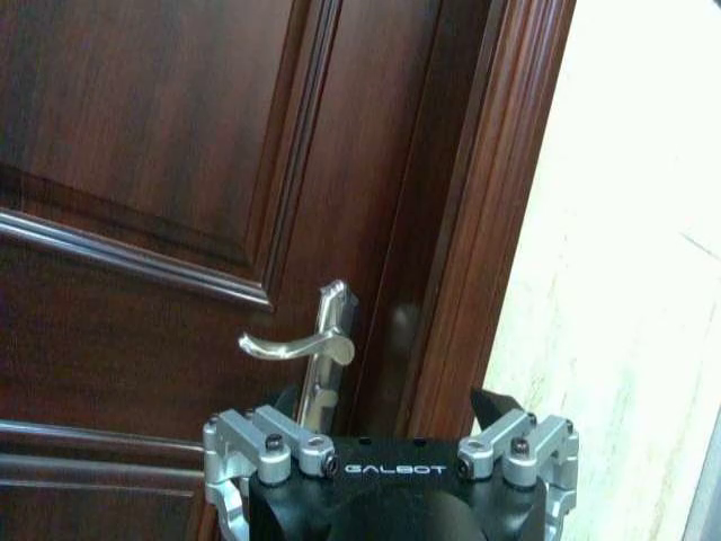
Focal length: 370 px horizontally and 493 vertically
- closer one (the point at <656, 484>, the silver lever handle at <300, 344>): the silver lever handle at <300, 344>
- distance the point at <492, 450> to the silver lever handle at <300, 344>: 10 in
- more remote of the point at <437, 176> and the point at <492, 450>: the point at <437, 176>
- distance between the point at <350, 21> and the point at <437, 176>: 6 in
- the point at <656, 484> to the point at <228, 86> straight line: 26 in
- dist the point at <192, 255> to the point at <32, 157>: 5 in
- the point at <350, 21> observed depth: 15 in
